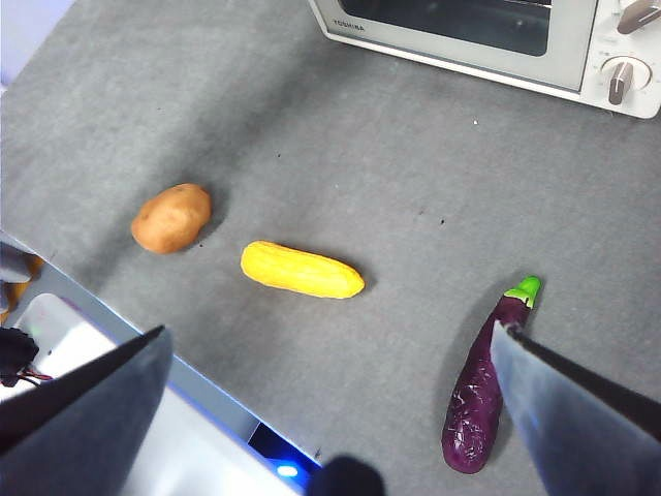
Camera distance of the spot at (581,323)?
Around 0.396 m
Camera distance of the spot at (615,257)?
Around 0.404 m
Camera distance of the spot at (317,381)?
Around 0.451 m
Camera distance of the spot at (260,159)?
Around 0.562 m
